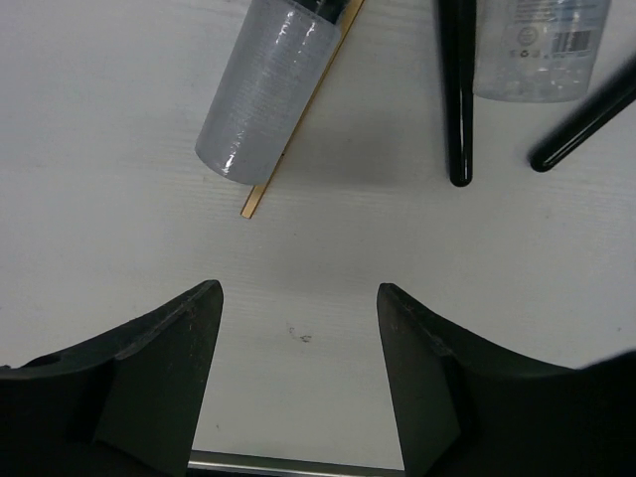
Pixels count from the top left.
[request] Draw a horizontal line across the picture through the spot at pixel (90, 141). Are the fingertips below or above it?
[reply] below
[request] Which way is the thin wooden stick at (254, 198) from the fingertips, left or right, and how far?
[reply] left: 2.5 centimeters
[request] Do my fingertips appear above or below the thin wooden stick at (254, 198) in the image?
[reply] below
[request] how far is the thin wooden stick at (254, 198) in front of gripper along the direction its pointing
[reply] approx. 6.1 centimeters
